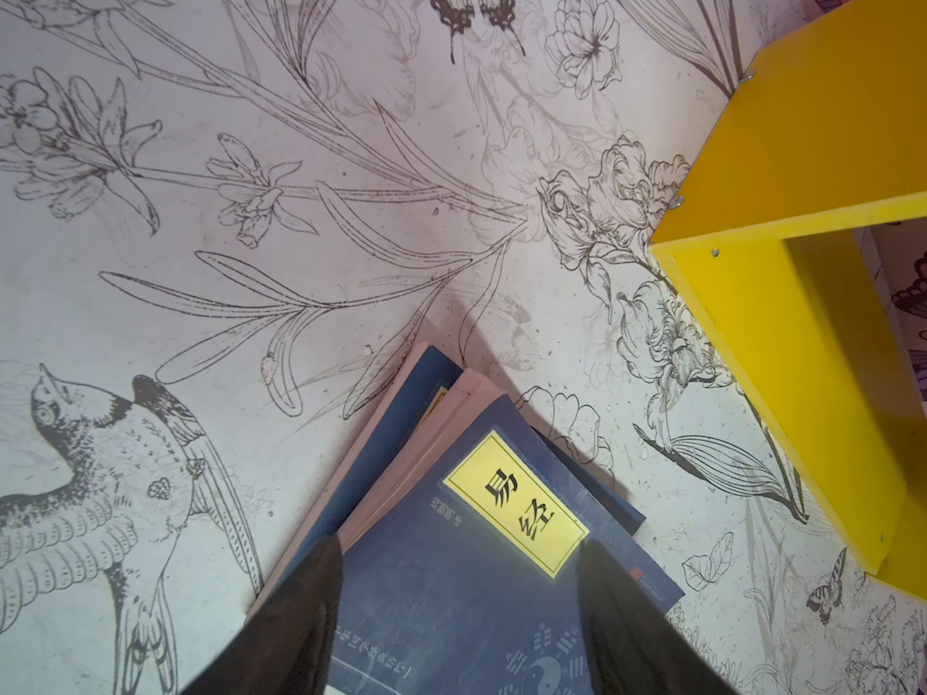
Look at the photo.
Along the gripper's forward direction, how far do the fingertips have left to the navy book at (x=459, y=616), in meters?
Around 0.046 m to go.
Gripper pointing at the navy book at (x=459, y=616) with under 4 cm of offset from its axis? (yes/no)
No
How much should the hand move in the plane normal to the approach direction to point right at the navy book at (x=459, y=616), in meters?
Move 0.002 m right and 0.100 m down.
